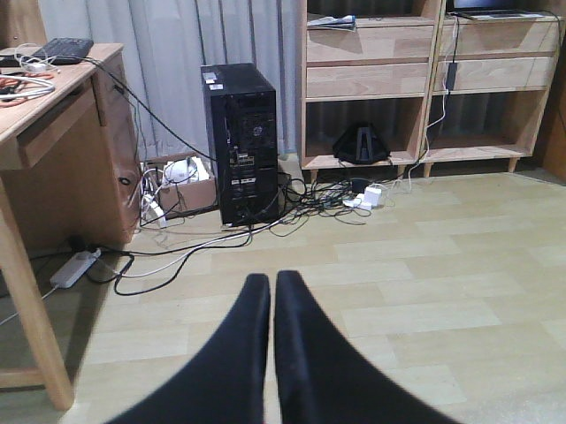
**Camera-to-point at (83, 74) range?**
4.3 feet

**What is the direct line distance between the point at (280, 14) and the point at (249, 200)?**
3.3 feet

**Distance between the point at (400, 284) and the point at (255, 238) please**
2.0 feet

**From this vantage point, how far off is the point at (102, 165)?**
5.4 feet

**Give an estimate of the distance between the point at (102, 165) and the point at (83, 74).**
1.4 feet

